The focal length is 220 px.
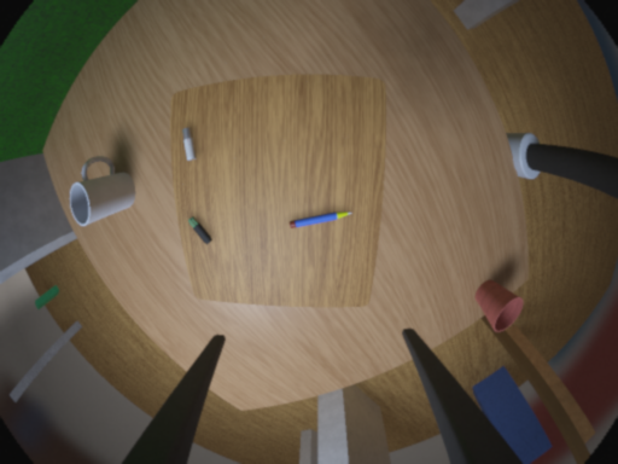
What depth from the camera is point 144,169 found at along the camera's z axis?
307 millimetres

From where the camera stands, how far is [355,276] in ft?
1.179

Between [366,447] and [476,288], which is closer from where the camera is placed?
[476,288]

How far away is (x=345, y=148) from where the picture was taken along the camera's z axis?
29.4cm

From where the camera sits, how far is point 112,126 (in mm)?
277

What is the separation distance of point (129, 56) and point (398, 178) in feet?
1.787

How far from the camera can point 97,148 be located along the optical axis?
28.9 centimetres

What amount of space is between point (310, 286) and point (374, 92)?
0.321 meters

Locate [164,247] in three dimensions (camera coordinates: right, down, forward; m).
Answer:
(-0.267, 0.028, 0.354)

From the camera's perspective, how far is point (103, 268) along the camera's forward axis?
38.2cm

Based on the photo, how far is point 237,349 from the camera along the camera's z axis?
0.433m

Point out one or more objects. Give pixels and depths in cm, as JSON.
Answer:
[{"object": "battery", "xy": [188, 144], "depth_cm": 28.1}, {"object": "plug", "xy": [199, 230], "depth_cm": 32.7}, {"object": "marker", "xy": [316, 219], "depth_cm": 31.8}, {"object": "mug", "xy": [100, 193], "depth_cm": 23.5}, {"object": "cup", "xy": [496, 302], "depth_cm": 30.1}]

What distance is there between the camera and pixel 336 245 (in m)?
0.342

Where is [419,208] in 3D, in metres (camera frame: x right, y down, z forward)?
(0.174, -0.037, 0.321)

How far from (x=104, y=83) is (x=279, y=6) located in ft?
1.232

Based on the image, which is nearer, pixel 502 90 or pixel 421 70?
pixel 421 70

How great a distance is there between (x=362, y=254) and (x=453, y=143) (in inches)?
9.27

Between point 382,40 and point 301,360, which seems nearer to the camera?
point 382,40
